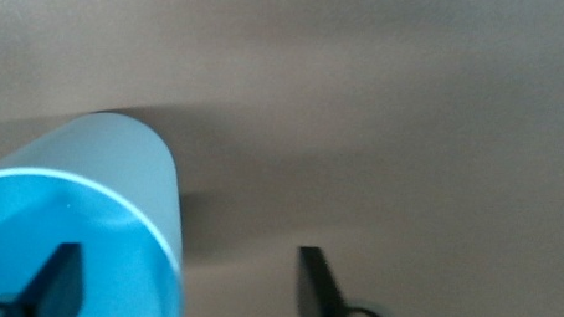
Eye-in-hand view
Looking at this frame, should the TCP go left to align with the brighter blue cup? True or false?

True

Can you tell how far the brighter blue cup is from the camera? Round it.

5in

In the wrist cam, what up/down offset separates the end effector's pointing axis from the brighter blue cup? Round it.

Up: 2in

